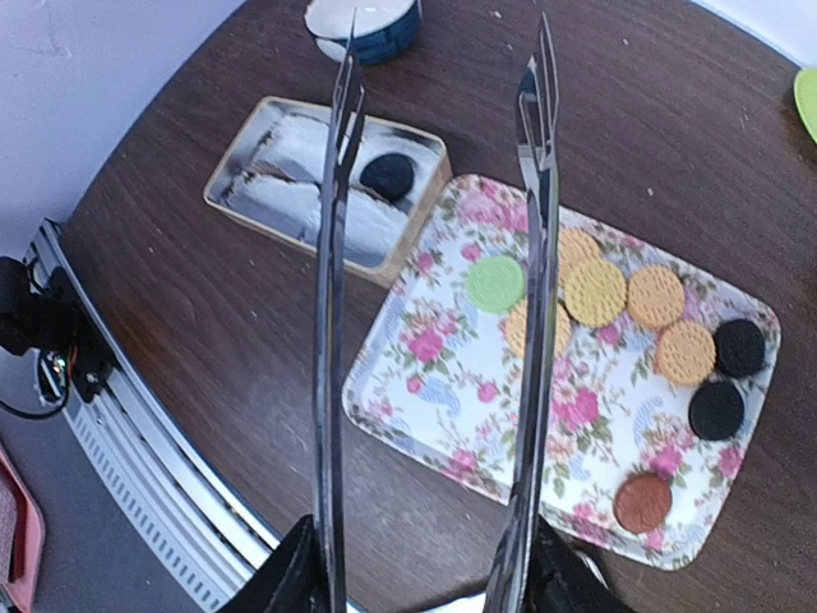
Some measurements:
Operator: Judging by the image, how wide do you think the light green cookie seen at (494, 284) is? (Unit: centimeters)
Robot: 4.3 cm
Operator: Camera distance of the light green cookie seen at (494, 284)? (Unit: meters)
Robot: 0.312 m
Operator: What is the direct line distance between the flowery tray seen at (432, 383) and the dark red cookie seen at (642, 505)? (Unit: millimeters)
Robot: 178 mm
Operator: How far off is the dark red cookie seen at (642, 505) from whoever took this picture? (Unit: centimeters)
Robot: 24.8 cm
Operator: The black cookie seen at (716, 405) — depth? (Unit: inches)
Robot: 10.1 in
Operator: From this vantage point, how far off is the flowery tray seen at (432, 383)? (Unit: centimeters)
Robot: 31.5 cm
